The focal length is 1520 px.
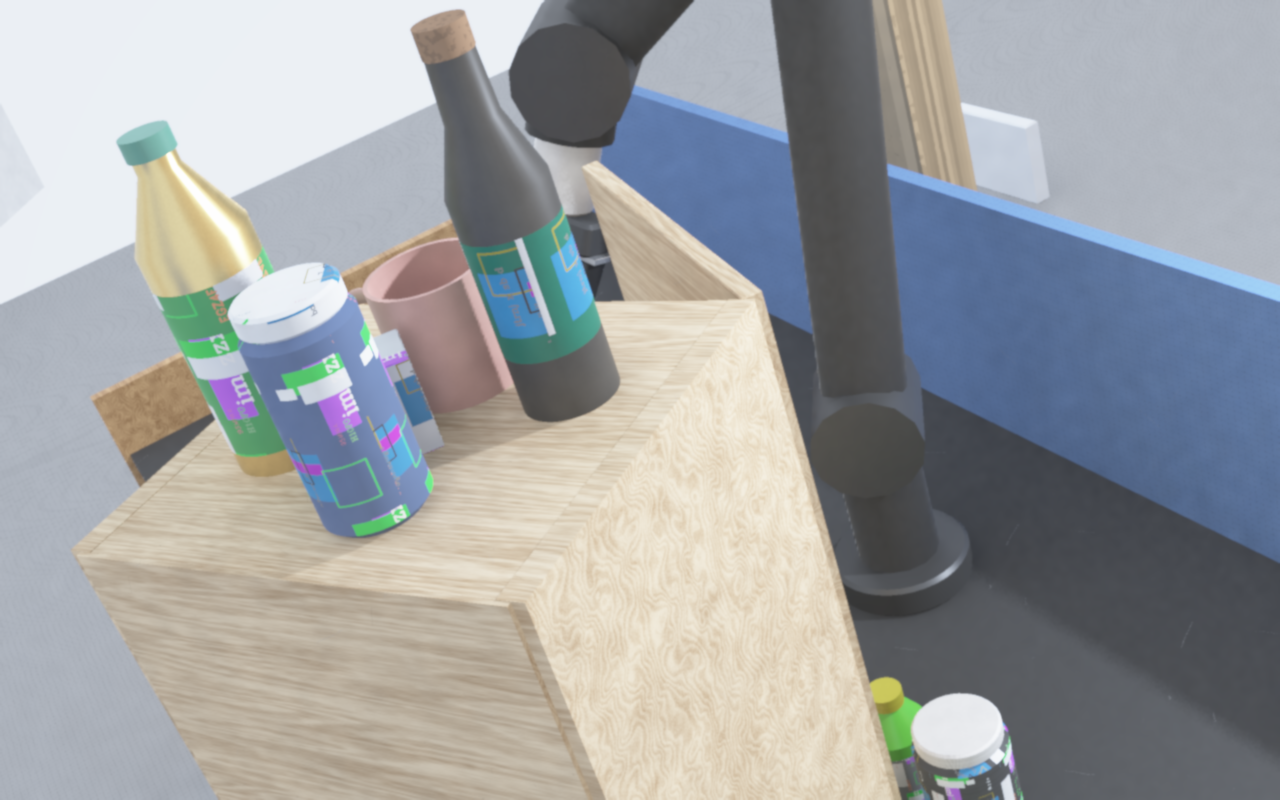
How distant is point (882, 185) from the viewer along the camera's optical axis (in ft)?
4.39

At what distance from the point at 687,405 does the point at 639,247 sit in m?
0.29

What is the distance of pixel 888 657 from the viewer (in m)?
1.49

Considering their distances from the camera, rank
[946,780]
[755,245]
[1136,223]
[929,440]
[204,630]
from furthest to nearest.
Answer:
[1136,223] > [755,245] > [929,440] > [946,780] > [204,630]

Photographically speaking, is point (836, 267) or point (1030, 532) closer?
point (836, 267)

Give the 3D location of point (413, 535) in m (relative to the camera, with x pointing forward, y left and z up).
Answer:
(0.809, 0.121, -0.072)

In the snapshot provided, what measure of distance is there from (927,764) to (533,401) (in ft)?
1.67

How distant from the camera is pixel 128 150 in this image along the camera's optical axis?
824 mm

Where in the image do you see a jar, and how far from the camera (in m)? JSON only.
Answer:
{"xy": [963, 751], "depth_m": 1.158}

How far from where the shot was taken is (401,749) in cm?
85.4

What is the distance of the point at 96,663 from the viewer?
310.3cm

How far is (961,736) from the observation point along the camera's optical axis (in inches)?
46.14

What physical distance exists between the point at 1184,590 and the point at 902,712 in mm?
366

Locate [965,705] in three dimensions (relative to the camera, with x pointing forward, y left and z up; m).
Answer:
(1.198, -0.257, -0.242)

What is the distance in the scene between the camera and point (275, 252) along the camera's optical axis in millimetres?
4825

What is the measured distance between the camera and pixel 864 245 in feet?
4.44

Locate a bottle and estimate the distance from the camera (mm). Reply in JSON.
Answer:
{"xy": [515, 235], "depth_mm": 808}

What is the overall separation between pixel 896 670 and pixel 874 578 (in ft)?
0.35

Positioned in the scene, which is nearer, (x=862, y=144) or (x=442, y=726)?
(x=442, y=726)
